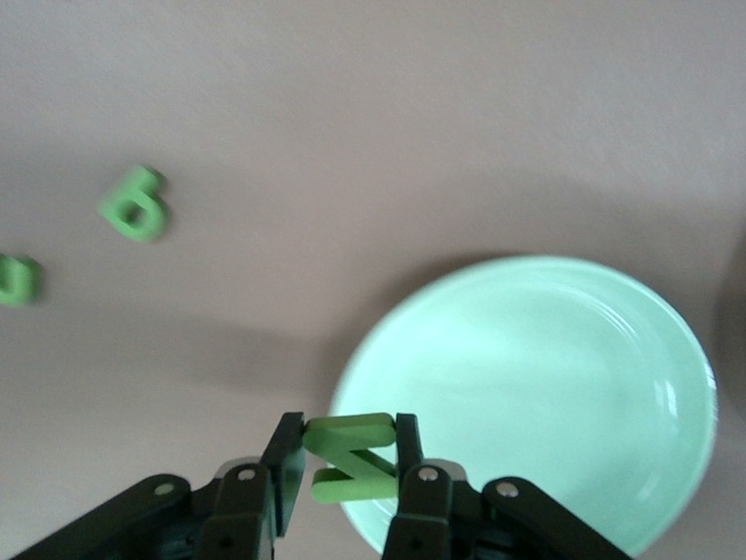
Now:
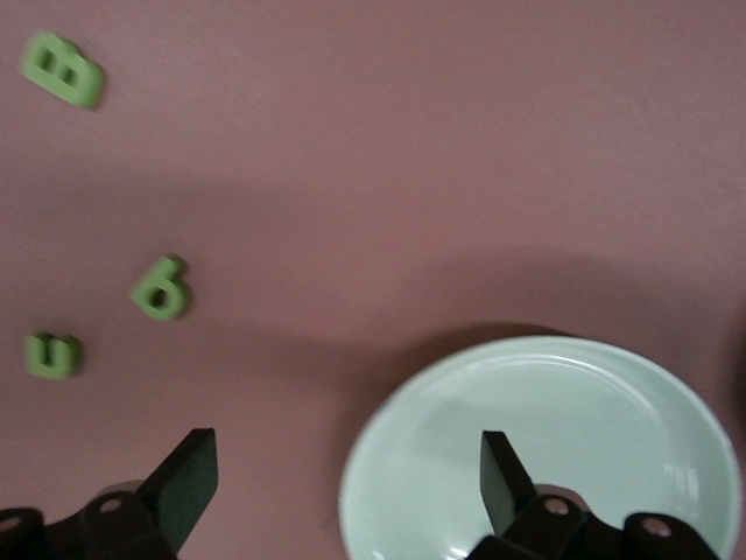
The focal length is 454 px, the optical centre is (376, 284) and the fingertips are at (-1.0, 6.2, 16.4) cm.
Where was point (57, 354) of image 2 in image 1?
[15, 279]
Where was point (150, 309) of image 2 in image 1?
[124, 226]
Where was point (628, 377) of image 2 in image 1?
[619, 306]
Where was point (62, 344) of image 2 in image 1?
[20, 267]
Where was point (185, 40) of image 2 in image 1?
out of view
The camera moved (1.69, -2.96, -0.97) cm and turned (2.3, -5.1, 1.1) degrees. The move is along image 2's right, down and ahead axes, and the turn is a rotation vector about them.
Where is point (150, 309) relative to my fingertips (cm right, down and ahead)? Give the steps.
Match in image 1: (124, 226)
Lens distortion: small
With the camera's turn undone = (124, 226) rotated by (-2.3, 5.1, -1.1) degrees = (175, 251)
Shift in y = 251 - 309 = -58 px
Pixels from centre = 251 - 284 = -33 px
Depth = (focal length × move down - pixels from centre × move ahead) / shift = (454 × (-2.96) - (-33) × (-0.97)) / (-58) = (-1343.84 - 32.01) / (-58) = -1375.85 / (-58) = 23.7 cm
Right of the camera ≈ -12.0 cm
Down from the camera ≈ 1.3 cm
From the fingertips = (right, down, depth) - fingertips = (-12.0, 1.3, 23.7) - (-1.0, 6.2, 16.4) = (-11.0, -4.9, 7.3) cm
Between the fingers? no
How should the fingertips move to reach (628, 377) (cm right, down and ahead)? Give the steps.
Match in image 1: (619, 306)
Lens distortion: small
With the camera's turn undone = (619, 306) rotated by (-2.3, 5.1, -1.1) degrees = (675, 321)
Shift in y = 321 - 377 = -56 px
Pixels from centre = 321 - 284 = 37 px
Depth = (focal length × move down - pixels from centre × move ahead) / shift = (454 × (-2.96) - 37 × (-0.97)) / (-56) = (-1343.84 - (-35.89)) / (-56) = -1307.95 / (-56) = 23.4 cm
Right of the camera = (x - centre x) × depth / focal length = (628 - 376) × 23.4 / 454 = 13.0 cm
Down from the camera = (y - centre y) × depth / focal length = (377 - 284) × 23.4 / 454 = 4.8 cm
From the fingertips = (right, down, depth) - fingertips = (13.0, 4.8, 23.4) - (-1.0, 6.2, 16.4) = (14.0, -1.4, 7.0) cm
Between the fingers? no
